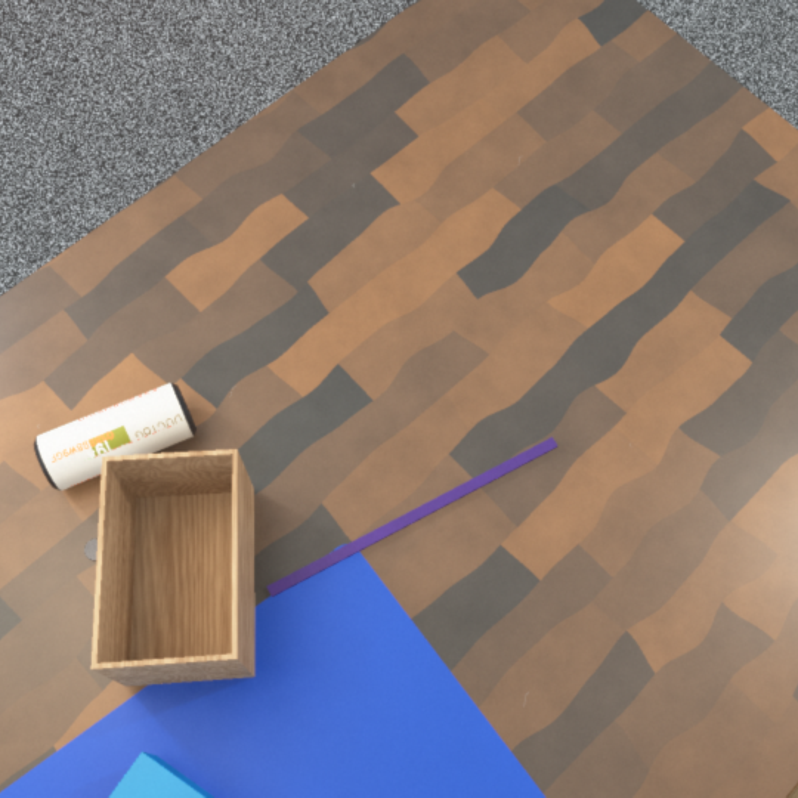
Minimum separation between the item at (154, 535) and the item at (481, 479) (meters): 0.011 m
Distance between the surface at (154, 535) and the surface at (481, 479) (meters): 0.301 m
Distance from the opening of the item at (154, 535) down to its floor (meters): 0.106 m
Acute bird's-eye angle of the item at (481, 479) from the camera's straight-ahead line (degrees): 61 deg
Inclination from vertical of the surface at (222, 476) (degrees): 0 deg
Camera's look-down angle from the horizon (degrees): 68 deg
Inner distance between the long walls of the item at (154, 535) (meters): 0.101 m
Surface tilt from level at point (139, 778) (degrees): 0 deg
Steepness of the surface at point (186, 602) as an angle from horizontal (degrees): 0 deg
